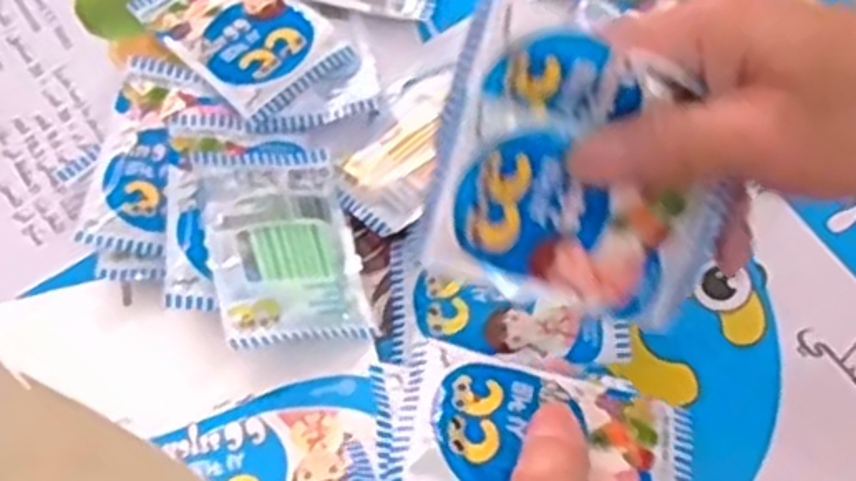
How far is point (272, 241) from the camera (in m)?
0.467
